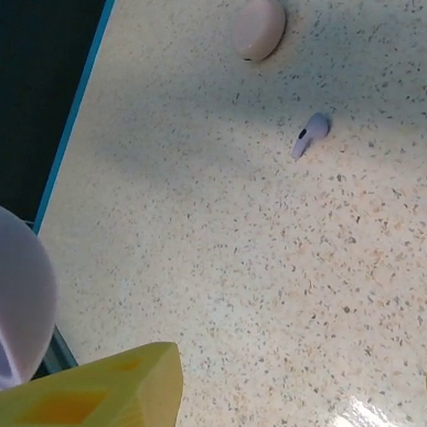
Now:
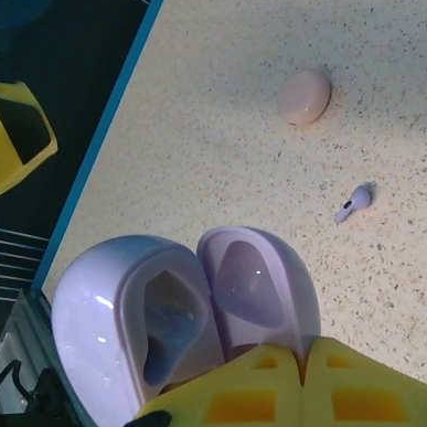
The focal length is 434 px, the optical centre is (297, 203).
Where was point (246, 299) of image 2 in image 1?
moved
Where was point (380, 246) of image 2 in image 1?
[340, 177]
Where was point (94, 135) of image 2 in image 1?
[70, 111]
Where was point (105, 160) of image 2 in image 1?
[78, 133]
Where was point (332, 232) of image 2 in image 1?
[291, 169]
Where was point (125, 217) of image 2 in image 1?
[96, 188]
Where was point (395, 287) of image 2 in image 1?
[357, 220]
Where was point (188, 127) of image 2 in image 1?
[151, 85]
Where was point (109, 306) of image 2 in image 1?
moved
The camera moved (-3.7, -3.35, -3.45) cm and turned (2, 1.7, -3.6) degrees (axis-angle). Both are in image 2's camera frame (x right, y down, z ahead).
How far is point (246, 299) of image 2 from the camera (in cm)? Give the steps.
Same point in image 1: it moved, so can't triangulate
Estimated depth ~ 8.8 cm
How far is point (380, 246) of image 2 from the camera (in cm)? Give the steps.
Same point in image 1: (340, 177)
Lens distortion: small
With the camera's turn undone = (340, 177) rotated by (-2, -1.7, 3.6) degrees = (328, 195)
Parallax in x = 328 - 380 = -52 px
Pixels from centre = 328 - 297 = 31 px
Depth = (focal length * move right - pixels from centre * move ahead) / parallax = (434 * (-3.7) - 31 * (-3.45)) / (-52) = (-1605.8 - (-106.95)) / (-52) = -1498.85 / (-52) = 28.8 cm
